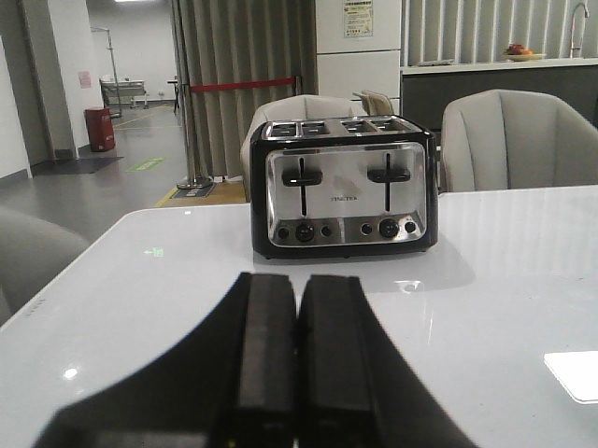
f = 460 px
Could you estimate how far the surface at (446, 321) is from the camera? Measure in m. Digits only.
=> 0.486
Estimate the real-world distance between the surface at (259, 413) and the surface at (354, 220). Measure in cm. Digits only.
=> 56.9
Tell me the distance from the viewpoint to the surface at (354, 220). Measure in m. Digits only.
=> 0.635
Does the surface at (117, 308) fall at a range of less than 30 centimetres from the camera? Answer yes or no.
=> no
